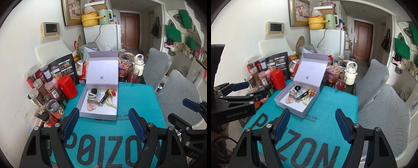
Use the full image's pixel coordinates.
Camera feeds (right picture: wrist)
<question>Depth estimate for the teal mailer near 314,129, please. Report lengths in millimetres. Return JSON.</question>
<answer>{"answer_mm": 370}</answer>
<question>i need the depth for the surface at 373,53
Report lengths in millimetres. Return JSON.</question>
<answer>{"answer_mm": 2400}</answer>
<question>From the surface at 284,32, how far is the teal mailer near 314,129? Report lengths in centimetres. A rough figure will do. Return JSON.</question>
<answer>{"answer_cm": 93}</answer>
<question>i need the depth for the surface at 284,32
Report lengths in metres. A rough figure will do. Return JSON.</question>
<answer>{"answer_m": 0.68}</answer>
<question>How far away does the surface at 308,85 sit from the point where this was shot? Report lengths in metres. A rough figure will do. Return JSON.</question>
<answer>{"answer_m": 0.57}</answer>
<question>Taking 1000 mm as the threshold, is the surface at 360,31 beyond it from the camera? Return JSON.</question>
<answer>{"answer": true}</answer>
